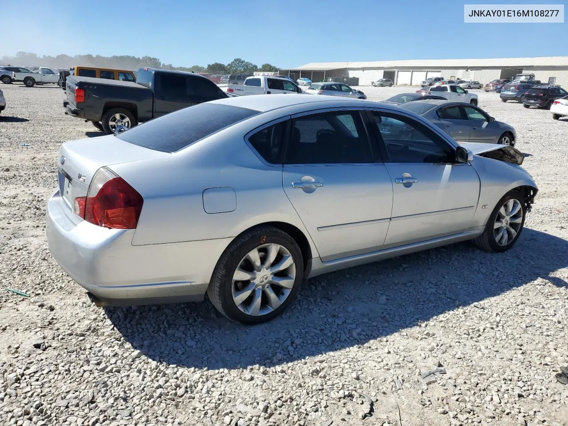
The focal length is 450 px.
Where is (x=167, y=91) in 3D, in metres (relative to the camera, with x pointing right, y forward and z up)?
(-3.11, 12.08, 3.26)

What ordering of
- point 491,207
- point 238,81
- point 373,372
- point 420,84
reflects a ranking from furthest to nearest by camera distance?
point 420,84 → point 238,81 → point 491,207 → point 373,372

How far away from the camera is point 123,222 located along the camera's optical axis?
2676 mm

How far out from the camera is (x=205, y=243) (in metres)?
2.88

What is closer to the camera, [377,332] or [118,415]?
[118,415]

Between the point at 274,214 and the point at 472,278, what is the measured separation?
2303 mm

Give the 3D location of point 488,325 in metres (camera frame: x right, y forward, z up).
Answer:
(1.59, 3.50, -0.87)

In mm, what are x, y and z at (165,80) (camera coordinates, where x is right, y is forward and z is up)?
(-3177, 12109, 3546)

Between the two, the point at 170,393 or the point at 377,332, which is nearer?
the point at 170,393

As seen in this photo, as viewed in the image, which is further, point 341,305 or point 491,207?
point 491,207

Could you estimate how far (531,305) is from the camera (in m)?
3.84

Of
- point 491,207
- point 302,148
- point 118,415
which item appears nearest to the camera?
point 118,415

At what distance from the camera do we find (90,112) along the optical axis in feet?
36.0

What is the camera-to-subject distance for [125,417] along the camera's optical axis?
240 cm

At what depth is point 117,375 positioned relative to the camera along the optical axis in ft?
8.88

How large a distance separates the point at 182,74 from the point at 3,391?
436 inches

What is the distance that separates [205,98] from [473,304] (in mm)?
10468

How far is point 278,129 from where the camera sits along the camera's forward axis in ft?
10.9

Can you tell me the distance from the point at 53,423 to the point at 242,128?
2.10 m

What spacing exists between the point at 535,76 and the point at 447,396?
7546 centimetres

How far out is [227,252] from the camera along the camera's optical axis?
301 cm

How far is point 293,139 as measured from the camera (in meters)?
3.39

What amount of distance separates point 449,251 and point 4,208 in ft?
17.4
